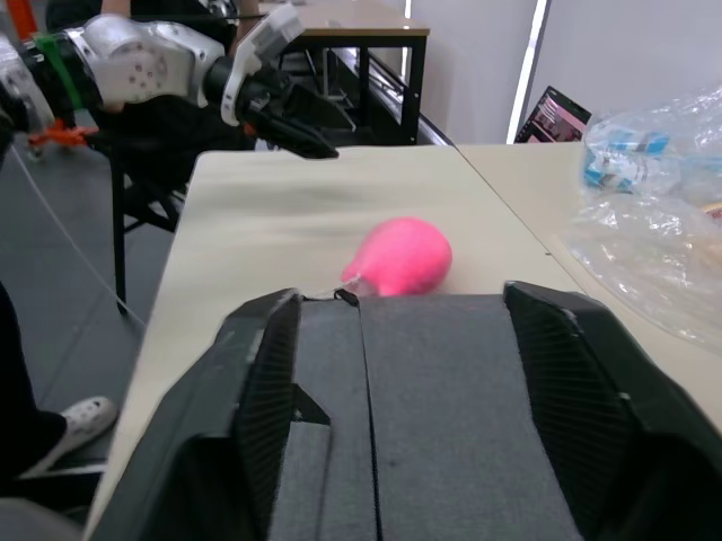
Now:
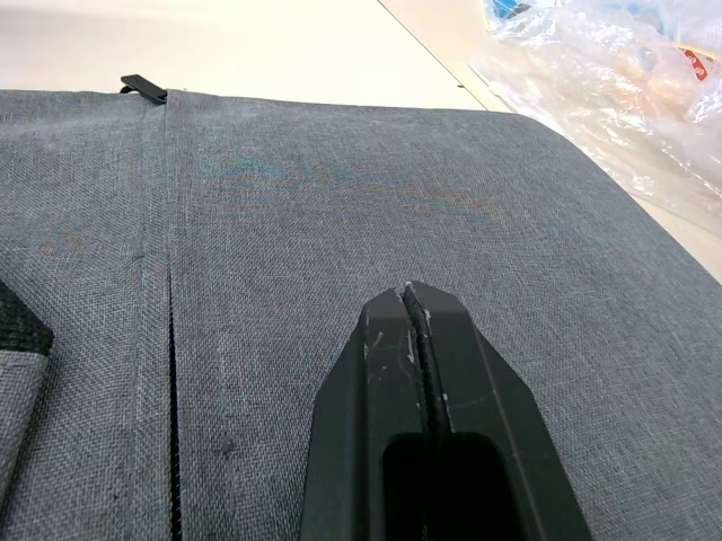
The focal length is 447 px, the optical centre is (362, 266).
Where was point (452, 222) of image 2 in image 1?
[505, 371]
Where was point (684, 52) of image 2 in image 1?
out of view
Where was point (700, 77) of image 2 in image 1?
out of view
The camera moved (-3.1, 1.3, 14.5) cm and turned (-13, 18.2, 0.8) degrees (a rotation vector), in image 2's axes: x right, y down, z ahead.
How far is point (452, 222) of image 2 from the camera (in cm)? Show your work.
Match in image 1: (505, 371)
Lens distortion: small
Without the rotation = (505, 371) rotated by (13, -18.2, -0.8) degrees = (357, 264)
Shift in x = 357 - 452 = -95 px
Pixels from centre = 357 - 362 = -5 px
Depth = (focal length * move right - pixels from centre * move ahead) / shift = (447 * (-3.1) - (-5) * 14.5) / (-95) = (-1385.7 - (-72.5)) / (-95) = -1313.2 / (-95) = 13.8 cm
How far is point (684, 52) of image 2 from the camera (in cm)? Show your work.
Match in image 1: out of view, so can't triangulate
Estimated depth ≈ 32.4 cm
